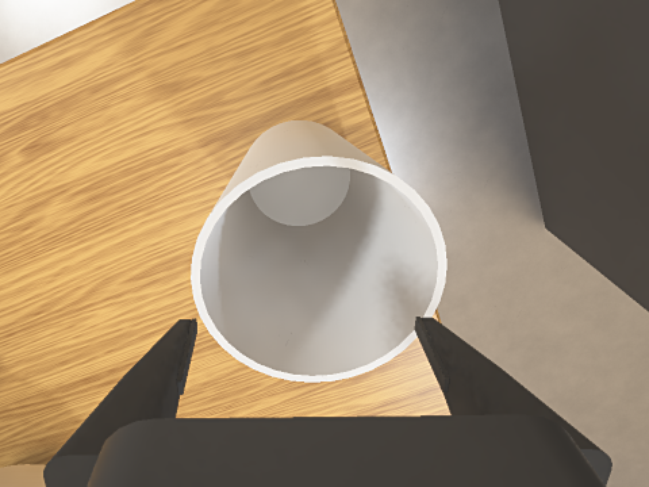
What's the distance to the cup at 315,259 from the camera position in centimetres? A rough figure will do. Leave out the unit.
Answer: 26
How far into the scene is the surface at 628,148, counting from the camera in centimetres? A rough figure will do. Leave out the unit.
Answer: 68
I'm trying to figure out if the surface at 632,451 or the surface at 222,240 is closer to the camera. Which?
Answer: surface at 222,240
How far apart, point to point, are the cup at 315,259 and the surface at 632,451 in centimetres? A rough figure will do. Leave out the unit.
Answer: 143
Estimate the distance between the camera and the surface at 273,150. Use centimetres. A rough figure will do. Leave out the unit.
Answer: 19
